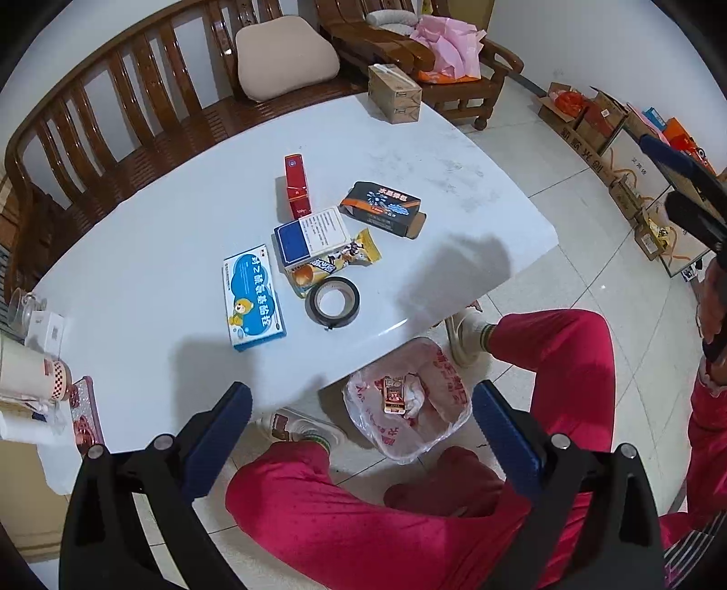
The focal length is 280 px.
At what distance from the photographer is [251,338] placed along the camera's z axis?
0.276m

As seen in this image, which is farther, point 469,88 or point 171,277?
point 469,88

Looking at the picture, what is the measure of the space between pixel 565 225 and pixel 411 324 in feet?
3.962

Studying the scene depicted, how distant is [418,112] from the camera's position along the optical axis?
411 millimetres

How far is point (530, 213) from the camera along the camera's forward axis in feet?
1.198

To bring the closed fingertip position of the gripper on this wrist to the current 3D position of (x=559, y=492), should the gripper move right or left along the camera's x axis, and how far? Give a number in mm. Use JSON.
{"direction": "right", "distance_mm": 49}

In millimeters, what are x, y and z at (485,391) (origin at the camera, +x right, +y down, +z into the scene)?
(48, 33, 96)

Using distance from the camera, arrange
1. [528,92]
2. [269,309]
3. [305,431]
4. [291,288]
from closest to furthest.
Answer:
[269,309], [291,288], [305,431], [528,92]

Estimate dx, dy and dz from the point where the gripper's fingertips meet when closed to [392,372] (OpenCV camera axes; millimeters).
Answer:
(80, 137, 560)

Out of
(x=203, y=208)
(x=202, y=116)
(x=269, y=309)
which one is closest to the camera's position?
(x=269, y=309)

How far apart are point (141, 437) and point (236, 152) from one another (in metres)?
0.475

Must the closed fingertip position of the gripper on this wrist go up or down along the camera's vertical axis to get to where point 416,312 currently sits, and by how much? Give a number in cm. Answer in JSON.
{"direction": "up", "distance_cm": 2.6}

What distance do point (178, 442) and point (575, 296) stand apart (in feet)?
4.067

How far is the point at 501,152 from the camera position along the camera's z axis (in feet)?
3.795

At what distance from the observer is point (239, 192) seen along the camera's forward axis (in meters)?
0.371

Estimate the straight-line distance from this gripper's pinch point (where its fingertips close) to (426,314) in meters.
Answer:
0.198

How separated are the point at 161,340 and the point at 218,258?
133mm

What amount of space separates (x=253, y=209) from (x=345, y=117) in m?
0.260

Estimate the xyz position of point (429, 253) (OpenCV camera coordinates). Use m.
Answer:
(0.085, -0.065, 0.336)

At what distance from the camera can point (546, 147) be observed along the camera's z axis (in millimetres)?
1225

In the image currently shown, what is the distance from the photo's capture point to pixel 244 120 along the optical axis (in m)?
0.787

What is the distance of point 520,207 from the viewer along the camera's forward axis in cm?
36.8

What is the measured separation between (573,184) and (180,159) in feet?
6.151

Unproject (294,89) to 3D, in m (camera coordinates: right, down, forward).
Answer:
(-0.266, -0.854, 0.837)

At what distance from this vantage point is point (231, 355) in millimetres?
290

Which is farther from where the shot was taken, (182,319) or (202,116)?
(202,116)

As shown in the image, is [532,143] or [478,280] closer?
[478,280]
